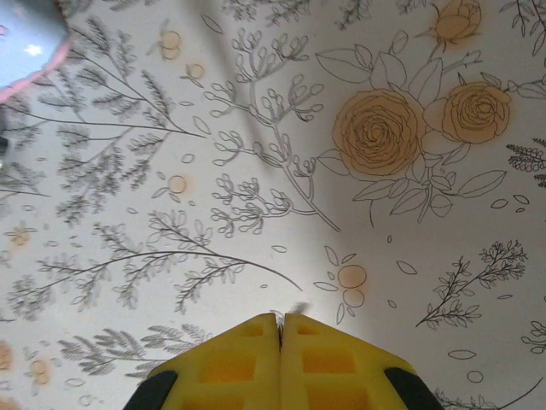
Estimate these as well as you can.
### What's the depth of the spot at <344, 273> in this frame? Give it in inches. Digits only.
6.0

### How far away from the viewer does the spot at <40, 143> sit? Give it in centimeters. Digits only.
17.4

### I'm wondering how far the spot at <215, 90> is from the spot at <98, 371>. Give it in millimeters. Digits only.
158

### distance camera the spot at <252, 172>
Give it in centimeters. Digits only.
15.7

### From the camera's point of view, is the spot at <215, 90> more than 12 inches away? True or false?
false

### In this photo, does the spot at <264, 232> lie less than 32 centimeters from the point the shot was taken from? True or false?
true

